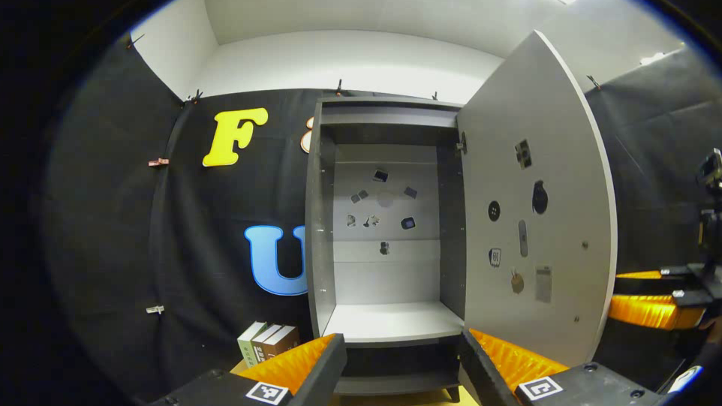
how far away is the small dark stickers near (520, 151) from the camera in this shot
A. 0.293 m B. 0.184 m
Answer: A
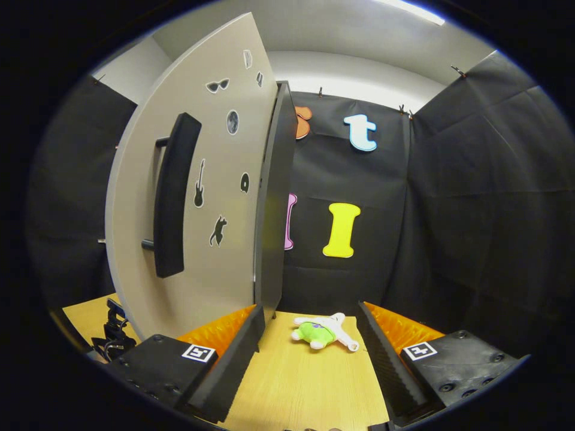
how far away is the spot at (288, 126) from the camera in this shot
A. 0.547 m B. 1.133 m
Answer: A
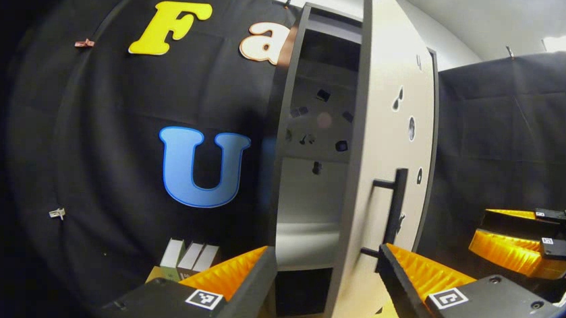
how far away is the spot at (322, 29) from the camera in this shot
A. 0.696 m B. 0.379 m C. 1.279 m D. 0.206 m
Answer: B
